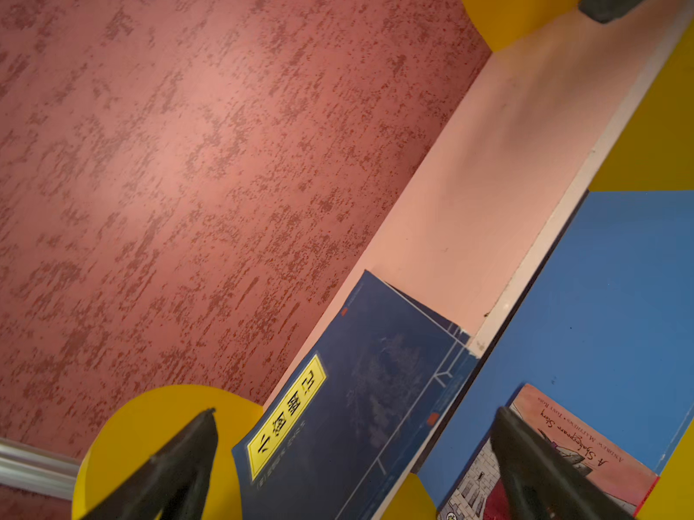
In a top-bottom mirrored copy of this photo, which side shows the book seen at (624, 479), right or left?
right
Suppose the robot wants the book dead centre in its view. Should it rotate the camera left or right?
right
